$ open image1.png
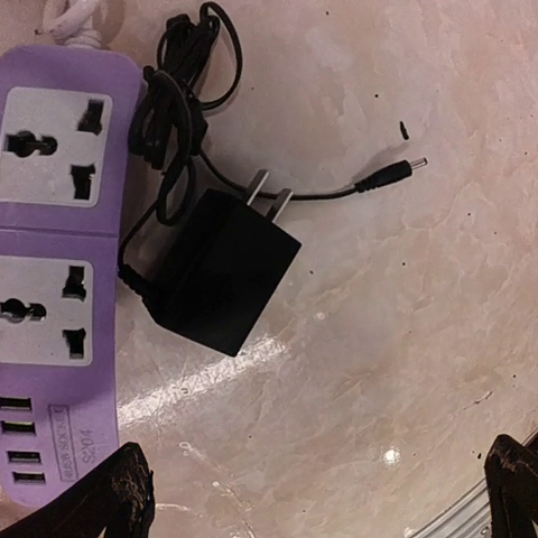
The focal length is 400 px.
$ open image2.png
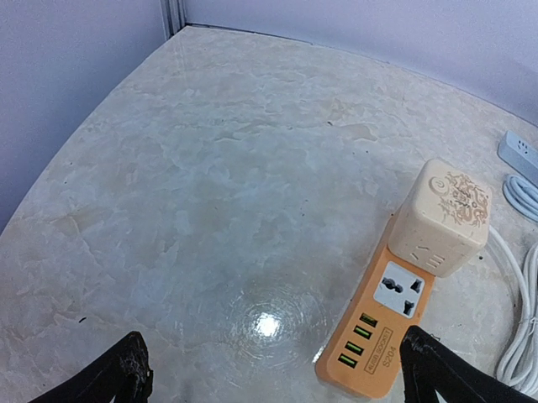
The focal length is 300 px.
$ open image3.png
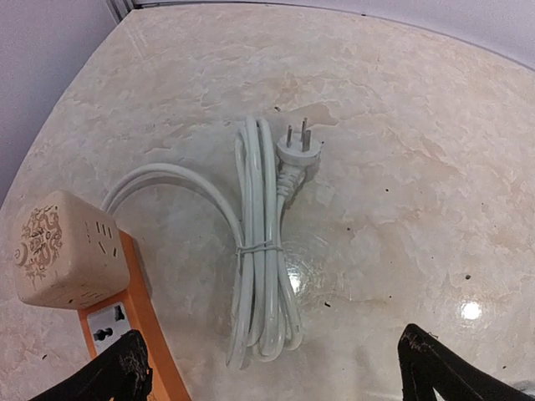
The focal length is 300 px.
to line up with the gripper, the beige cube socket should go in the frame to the right.
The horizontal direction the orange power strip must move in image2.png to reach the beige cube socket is right.
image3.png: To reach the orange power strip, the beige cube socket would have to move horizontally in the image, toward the right.
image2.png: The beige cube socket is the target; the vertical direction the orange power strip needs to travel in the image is up.
